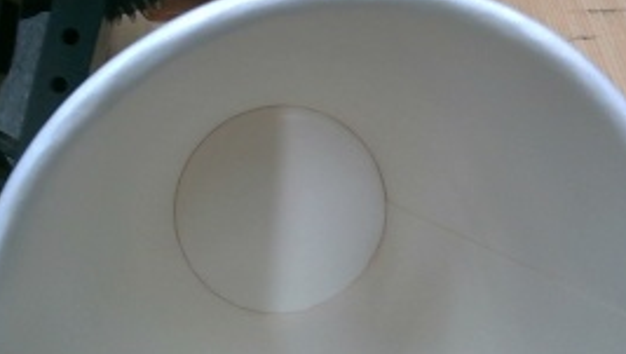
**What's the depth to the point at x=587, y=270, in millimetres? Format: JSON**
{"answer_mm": 72}

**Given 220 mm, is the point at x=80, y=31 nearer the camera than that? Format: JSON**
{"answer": true}

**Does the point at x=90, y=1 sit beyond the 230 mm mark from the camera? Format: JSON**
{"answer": false}

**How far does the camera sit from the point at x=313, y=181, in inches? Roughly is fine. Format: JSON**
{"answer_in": 4}

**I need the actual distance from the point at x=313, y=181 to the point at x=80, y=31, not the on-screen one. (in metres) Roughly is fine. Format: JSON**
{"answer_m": 0.06}

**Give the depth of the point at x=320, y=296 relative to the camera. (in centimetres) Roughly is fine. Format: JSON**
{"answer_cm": 12}

